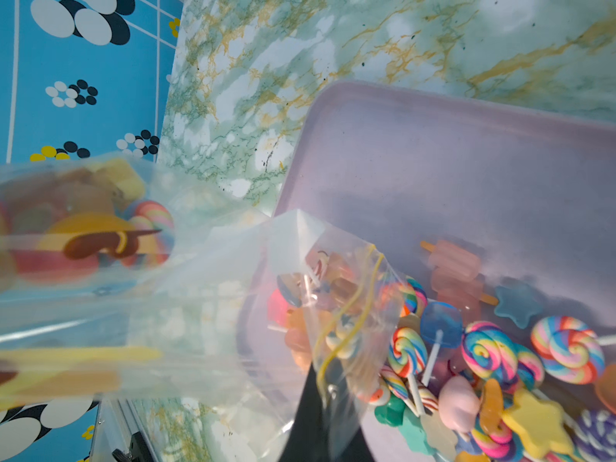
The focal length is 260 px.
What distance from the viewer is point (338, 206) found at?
214 millimetres

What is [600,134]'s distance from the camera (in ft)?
0.390

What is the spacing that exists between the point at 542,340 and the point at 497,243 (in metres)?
0.049

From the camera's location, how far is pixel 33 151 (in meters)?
0.430

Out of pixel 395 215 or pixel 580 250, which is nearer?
pixel 580 250

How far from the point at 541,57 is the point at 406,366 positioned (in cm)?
18.0

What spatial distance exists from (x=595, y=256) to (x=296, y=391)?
0.557 feet

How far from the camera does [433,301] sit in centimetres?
15.9

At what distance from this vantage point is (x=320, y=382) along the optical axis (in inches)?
3.13

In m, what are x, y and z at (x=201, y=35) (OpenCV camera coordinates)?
(-0.166, -0.285, 0.403)

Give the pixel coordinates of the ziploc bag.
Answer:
[192,288]

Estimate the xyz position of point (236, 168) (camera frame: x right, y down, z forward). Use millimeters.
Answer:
(-86, -72, 317)

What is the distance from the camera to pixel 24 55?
0.397 meters

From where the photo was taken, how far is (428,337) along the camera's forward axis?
0.470ft

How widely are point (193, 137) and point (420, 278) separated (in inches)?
14.71

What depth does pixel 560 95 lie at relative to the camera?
13.2 cm

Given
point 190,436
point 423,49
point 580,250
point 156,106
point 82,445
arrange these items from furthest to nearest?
1. point 82,445
2. point 156,106
3. point 190,436
4. point 423,49
5. point 580,250

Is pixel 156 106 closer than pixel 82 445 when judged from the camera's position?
Yes
